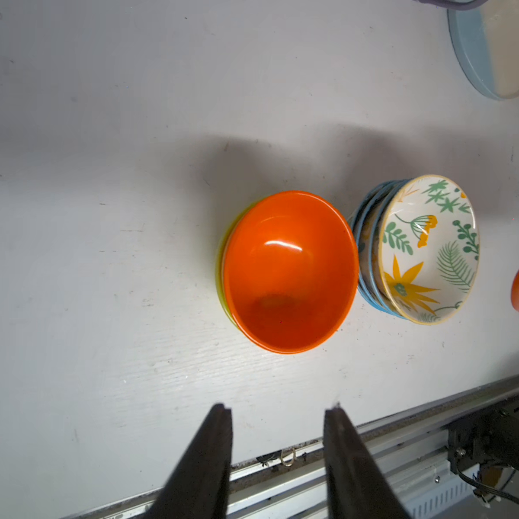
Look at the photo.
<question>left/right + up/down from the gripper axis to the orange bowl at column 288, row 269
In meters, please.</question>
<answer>Move 0.006 meters to the right and 0.042 meters down.</answer>
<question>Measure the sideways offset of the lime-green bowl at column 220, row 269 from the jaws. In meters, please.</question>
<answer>Maybe 0.043 meters to the left.</answer>
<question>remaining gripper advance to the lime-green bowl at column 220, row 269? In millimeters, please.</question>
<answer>Roughly 115 millimeters.</answer>
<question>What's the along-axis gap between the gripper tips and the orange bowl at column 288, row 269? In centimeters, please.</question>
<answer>16.6 centimeters forward.</answer>
